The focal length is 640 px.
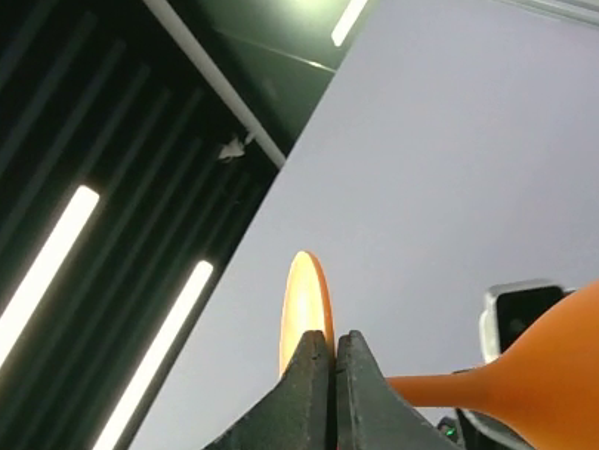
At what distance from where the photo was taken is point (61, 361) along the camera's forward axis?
2.410 meters

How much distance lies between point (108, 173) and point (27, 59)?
1.511ft

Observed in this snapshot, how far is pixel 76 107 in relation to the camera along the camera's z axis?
2.332m

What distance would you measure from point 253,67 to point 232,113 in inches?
12.15

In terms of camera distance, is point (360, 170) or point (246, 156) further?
point (246, 156)

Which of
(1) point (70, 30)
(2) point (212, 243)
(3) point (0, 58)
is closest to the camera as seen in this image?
(3) point (0, 58)

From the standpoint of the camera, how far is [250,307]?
0.954 metres

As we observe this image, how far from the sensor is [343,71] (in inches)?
40.67

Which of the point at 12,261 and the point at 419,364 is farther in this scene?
the point at 12,261

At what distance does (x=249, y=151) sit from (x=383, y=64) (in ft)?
6.291

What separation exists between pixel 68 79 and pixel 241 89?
63.2cm

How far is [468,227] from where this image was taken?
35.06 inches

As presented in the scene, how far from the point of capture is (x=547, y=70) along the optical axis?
3.040 ft

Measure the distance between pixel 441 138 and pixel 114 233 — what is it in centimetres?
180.0

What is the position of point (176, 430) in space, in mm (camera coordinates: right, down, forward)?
(-178, 300, 929)

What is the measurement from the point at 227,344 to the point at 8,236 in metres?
1.531

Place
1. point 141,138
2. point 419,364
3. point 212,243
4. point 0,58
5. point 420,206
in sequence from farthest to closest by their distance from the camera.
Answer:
point 212,243 > point 141,138 > point 0,58 > point 420,206 > point 419,364

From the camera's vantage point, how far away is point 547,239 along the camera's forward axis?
2.789ft

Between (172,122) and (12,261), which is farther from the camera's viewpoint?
(172,122)

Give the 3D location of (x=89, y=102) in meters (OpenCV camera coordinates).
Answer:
(-0.743, -0.430, 2.364)

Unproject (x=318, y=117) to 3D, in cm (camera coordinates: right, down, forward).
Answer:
(3.2, -16.7, 102.2)

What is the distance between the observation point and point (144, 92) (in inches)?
99.51

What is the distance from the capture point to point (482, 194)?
898 mm
